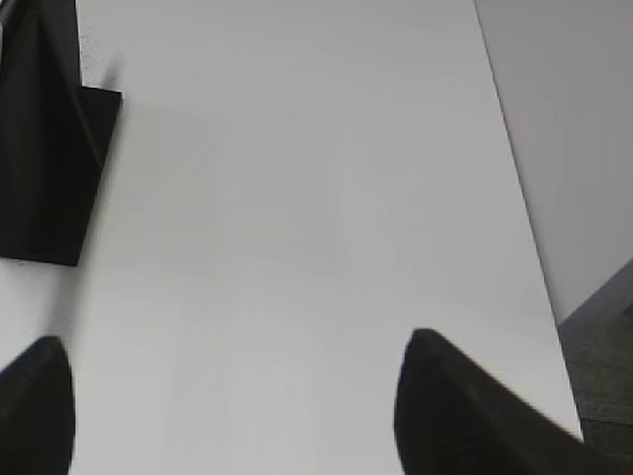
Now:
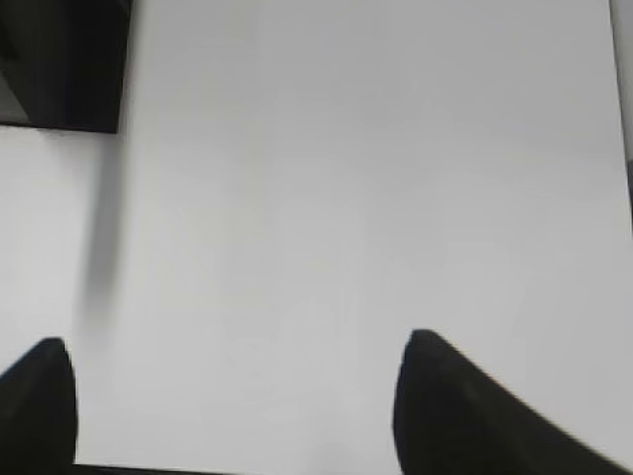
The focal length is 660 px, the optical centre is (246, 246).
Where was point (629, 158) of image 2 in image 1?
[558, 322]
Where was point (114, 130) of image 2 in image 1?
[74, 263]
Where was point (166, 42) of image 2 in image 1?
[133, 194]
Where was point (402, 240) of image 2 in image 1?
[355, 382]
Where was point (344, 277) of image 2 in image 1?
[299, 415]
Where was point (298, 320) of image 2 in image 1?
[251, 458]
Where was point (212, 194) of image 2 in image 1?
[167, 328]
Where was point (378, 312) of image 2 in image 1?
[334, 453]
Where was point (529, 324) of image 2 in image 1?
hidden
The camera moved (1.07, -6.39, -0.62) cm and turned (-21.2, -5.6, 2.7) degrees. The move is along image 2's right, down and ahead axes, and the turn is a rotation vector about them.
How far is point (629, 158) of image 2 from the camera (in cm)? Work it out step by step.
Same point in image 1: (558, 322)
Lens distortion: small
Corrected for the turn = (558, 322) rotated by (21.2, 5.6, -2.7) degrees = (651, 53)
Parallax in y = 53 − 158 = -105 px
Pixels from centre = 53 − 246 = -193 px
Depth = (focal length × move down − pixels from centre × move ahead) / parallax = (660 × (-6.39) − (-193) × (-0.62)) / (-105) = (-4217.4 − 119.66) / (-105) = -4337.06 / (-105) = 41.3 cm
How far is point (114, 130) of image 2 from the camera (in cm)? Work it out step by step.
Same point in image 1: (74, 263)
Lens distortion: small
Corrected for the turn = (74, 263) rotated by (21.2, 5.6, -2.7) degrees = (129, 19)
Parallax in y = 19 − 130 = -111 px
Pixels from centre = 19 − 246 = -227 px
Depth = (focal length × move down − pixels from centre × move ahead) / parallax = (660 × (-6.39) − (-227) × (-0.62)) / (-111) = (-4217.4 − 140.74) / (-111) = -4358.14 / (-111) = 39.3 cm
